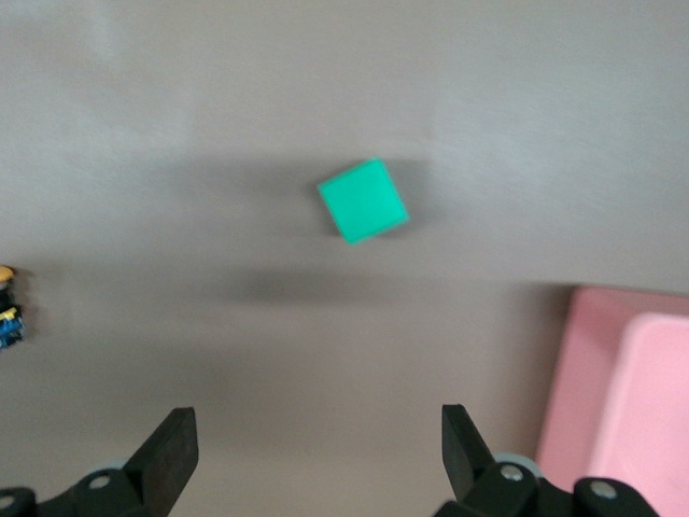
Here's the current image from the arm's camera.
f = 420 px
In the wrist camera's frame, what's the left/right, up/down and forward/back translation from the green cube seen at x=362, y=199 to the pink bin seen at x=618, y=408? right 6.4 inches, then down 5.4 inches, then back 1.5 inches
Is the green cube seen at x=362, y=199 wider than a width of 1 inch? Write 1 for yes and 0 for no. 1
